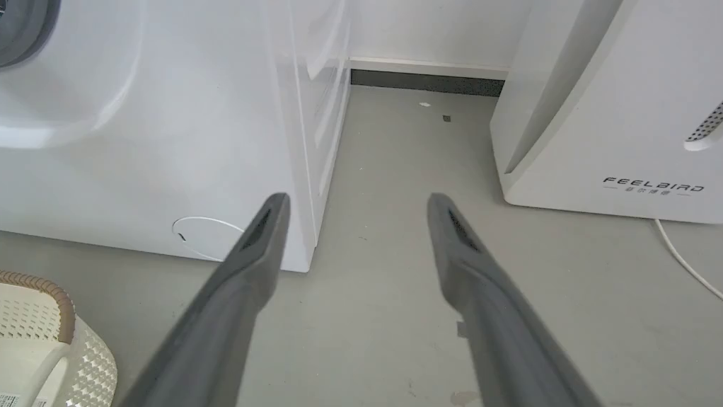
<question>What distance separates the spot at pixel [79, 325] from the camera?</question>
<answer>32.3 cm</answer>
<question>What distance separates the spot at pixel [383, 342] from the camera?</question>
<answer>46.4 cm</answer>
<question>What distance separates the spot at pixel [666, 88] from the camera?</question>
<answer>37.9 cm</answer>
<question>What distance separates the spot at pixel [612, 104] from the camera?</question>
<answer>40.6 cm</answer>
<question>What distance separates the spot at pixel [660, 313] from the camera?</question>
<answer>49.6 cm</answer>
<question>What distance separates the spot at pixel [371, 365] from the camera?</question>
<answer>44.6 cm</answer>
